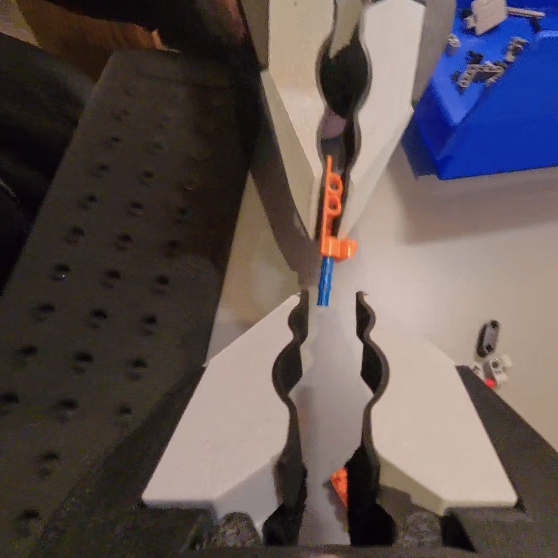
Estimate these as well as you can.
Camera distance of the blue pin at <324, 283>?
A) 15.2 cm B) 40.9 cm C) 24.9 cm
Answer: A)
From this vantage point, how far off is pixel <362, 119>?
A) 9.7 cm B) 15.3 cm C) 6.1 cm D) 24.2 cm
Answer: B)
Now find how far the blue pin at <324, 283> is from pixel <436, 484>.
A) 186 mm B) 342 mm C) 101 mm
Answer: C)
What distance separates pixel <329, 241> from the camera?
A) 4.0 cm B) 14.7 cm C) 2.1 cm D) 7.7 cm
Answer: B)
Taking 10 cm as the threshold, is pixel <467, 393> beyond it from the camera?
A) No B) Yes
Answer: A)
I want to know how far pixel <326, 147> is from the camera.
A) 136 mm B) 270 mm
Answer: B)
